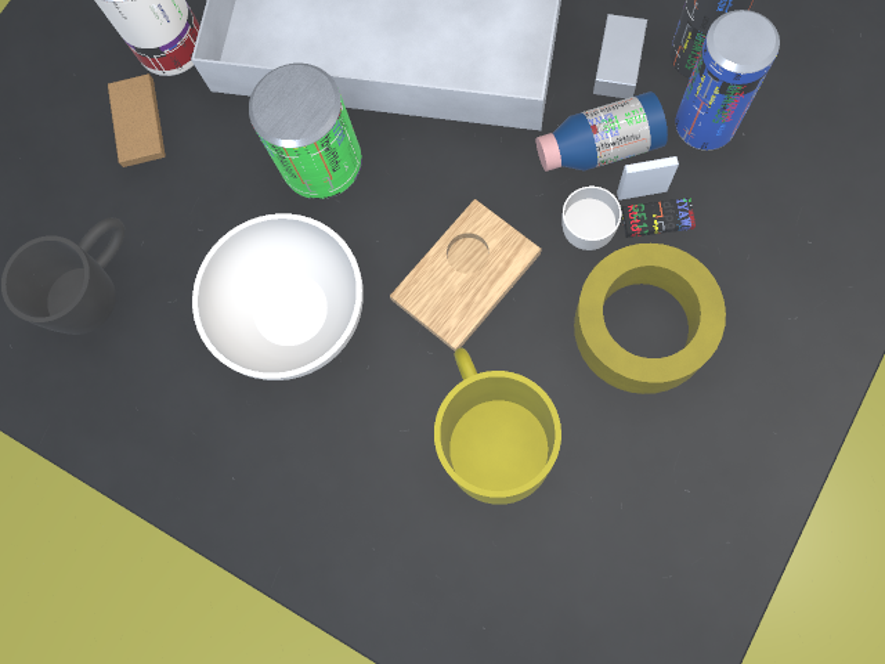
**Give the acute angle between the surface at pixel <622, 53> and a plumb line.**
90°

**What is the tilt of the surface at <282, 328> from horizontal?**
0°

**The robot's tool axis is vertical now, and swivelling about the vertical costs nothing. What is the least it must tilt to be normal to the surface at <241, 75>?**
90°

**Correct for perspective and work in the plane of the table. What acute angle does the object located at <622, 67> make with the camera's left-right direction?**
78°

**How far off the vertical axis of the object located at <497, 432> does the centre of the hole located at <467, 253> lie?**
17 cm

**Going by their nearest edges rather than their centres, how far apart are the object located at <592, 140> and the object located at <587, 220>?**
2 cm

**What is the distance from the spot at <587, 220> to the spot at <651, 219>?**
5 cm

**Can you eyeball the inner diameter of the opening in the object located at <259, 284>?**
13 cm

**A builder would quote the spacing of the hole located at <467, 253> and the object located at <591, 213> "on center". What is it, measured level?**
11 cm

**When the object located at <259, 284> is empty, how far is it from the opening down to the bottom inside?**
5 cm

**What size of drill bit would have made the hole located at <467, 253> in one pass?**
4 cm

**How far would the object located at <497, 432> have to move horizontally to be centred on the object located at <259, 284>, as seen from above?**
22 cm

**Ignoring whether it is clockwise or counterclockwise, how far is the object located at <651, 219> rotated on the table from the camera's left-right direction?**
6°

